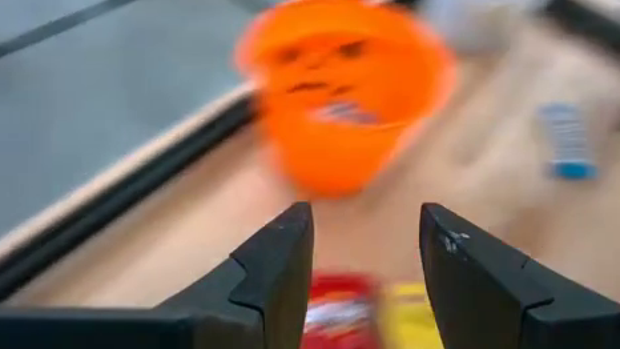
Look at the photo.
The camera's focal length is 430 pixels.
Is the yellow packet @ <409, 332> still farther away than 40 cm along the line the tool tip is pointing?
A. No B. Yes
A
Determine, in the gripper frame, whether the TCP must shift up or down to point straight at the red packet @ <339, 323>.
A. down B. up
A
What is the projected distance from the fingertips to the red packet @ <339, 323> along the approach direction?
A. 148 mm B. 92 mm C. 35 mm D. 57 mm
A
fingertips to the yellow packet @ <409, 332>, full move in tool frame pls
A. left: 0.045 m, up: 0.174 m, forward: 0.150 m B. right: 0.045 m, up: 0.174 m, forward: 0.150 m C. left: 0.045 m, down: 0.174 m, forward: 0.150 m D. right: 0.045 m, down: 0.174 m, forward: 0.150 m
D
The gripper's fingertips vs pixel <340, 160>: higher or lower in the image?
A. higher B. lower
B
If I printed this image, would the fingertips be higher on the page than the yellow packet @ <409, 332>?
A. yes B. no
A
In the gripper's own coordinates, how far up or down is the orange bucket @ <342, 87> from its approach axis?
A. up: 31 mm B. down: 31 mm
B
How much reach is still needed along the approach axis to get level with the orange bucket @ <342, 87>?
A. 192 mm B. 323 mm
B
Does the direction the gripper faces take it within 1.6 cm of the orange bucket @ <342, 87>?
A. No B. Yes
A
